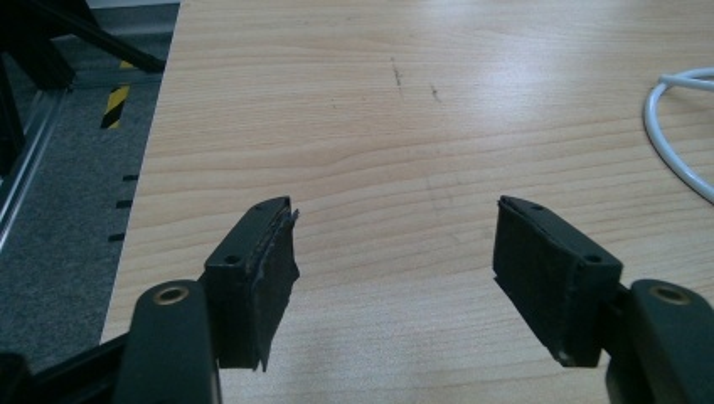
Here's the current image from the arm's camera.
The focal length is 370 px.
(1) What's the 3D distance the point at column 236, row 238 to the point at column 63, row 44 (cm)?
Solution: Approximately 175.0 cm.
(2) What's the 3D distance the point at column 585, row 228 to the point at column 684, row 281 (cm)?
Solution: Approximately 4.4 cm.
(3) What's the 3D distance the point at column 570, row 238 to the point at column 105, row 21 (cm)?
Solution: Approximately 172.1 cm.
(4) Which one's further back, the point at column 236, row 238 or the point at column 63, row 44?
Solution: The point at column 63, row 44.
